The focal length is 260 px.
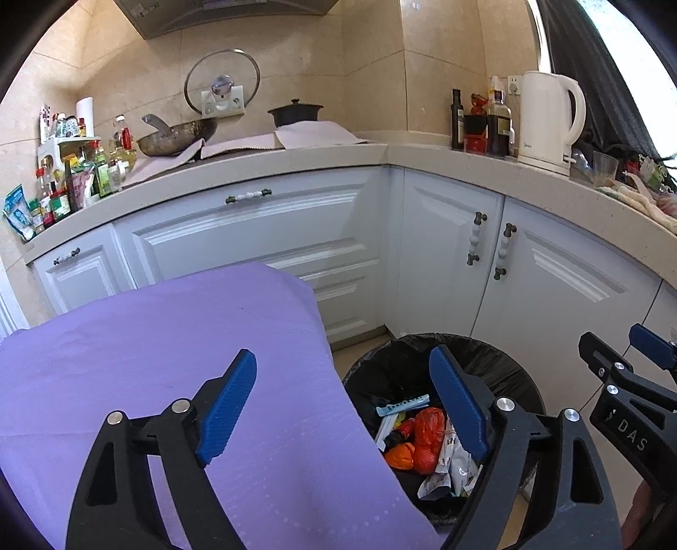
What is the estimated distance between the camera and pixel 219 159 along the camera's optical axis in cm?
53.7

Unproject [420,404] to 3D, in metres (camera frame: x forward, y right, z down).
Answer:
(0.365, 0.124, 0.189)

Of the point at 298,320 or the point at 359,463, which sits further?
the point at 298,320

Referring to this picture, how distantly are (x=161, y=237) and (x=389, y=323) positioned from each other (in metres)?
0.857

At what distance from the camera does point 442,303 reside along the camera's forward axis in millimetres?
679

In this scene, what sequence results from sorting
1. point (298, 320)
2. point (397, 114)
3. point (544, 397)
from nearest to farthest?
point (298, 320), point (544, 397), point (397, 114)

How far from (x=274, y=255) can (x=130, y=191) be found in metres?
0.453

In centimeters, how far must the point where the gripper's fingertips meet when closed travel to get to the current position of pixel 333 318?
81.7

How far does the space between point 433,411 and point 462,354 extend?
9.7 centimetres

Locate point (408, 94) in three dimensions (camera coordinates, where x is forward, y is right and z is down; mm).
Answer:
(675, 220, -634)

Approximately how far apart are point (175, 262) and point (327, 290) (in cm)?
49.1

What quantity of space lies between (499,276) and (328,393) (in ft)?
1.383

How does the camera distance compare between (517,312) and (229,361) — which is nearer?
(229,361)

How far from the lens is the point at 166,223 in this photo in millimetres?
547

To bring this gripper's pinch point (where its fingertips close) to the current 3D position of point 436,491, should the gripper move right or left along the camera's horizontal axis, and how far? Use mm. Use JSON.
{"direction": "right", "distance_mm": 114}

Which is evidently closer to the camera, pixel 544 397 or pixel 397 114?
pixel 544 397

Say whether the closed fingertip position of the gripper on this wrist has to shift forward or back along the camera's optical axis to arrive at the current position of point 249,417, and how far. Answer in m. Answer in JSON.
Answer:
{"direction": "forward", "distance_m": 0.058}

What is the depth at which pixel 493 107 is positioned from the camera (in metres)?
0.576

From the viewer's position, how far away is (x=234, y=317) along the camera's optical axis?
0.303 metres

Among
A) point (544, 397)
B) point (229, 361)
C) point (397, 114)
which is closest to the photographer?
point (229, 361)

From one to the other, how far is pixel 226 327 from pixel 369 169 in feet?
1.979

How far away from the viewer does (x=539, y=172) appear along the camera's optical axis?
0.295m

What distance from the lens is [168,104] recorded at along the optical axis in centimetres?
73.1

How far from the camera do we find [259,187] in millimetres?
606

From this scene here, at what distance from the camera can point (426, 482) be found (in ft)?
0.848

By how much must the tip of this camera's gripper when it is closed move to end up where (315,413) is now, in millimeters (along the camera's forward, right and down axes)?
(63, -22, 71)

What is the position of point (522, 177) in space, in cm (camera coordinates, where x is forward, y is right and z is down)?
(33.1, 30.2, -18.0)
